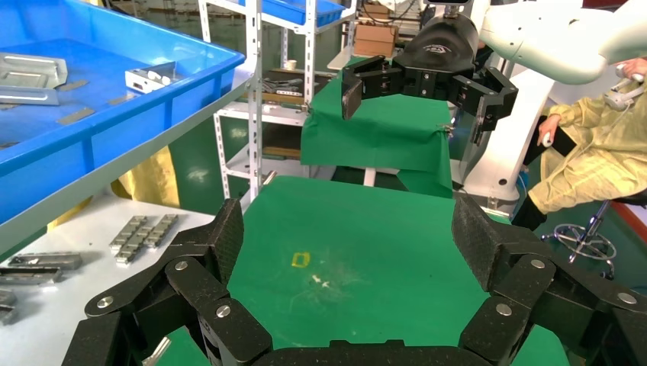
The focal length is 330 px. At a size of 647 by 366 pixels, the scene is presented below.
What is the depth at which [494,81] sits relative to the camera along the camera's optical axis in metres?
0.297

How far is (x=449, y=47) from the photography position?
31.8 cm

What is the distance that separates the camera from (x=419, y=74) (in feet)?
1.025

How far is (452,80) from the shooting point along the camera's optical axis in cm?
30.7

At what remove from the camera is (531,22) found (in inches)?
17.85

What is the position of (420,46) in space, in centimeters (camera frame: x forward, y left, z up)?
(32.9, -9.5, 14.0)

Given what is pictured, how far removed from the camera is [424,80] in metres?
0.316

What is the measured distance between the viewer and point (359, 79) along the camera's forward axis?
312 millimetres

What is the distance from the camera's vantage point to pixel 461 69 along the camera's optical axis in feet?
1.011

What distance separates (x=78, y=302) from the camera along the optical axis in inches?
20.89
